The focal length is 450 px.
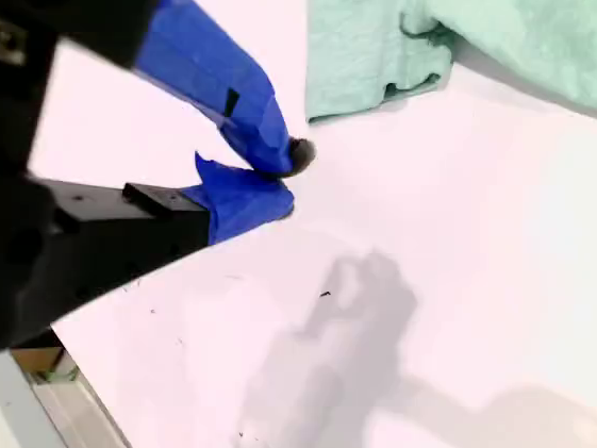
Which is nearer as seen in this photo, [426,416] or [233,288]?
[426,416]

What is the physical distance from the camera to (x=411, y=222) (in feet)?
0.630

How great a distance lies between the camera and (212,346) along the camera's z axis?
25.4cm

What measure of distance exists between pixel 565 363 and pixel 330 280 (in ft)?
0.326

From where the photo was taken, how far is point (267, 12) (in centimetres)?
28.3

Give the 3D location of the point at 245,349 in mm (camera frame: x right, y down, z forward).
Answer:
(-27, 70, 239)

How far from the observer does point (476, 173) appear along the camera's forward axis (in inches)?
7.00

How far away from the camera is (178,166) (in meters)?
0.306

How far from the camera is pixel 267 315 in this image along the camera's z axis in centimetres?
23.5

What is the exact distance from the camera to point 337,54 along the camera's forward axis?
23.1 centimetres

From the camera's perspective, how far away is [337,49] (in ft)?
0.759

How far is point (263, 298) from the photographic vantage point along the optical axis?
0.782 ft

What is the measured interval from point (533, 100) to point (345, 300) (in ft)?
0.392

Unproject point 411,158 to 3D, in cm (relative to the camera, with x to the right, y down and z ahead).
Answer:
(5.0, -3.2, 19.8)

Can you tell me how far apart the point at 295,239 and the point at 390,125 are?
78mm

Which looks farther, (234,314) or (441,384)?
(234,314)

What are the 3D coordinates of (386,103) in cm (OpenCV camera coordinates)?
(4.2, -6.3, 21.5)

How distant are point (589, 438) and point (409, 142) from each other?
13.4 cm

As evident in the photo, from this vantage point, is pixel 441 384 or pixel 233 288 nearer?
pixel 441 384

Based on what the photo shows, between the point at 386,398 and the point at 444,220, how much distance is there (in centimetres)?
8.2

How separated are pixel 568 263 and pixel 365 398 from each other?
99 mm
